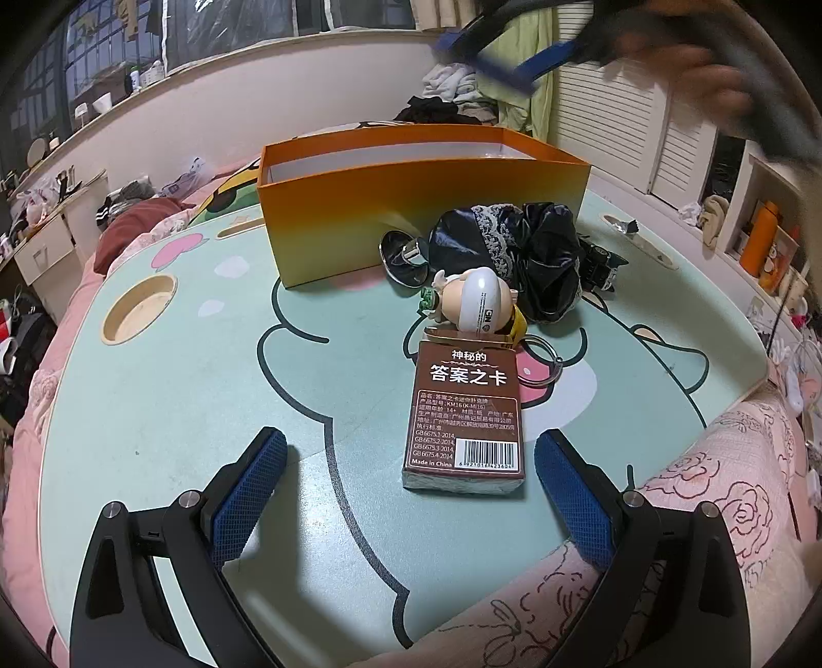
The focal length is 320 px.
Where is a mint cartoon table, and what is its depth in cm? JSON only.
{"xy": [180, 391], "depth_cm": 12.9}
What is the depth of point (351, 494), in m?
0.104
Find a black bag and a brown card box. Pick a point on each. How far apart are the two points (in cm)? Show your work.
Black bag: pixel (519, 257), depth ≈ 13.8 cm
Brown card box: pixel (465, 416), depth ≈ 10.5 cm
Offset in the image plane ≈ 7.3 cm
Depth offset = 13.8 − 10.5 = 3.3 cm
Total distance = √(offset in the image plane² + depth offset²) = √(7.3² + 3.3²) = 8.0 cm
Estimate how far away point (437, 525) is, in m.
0.096
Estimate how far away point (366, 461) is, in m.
0.113
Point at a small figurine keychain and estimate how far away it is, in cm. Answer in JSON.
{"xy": [478, 301], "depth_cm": 12.9}
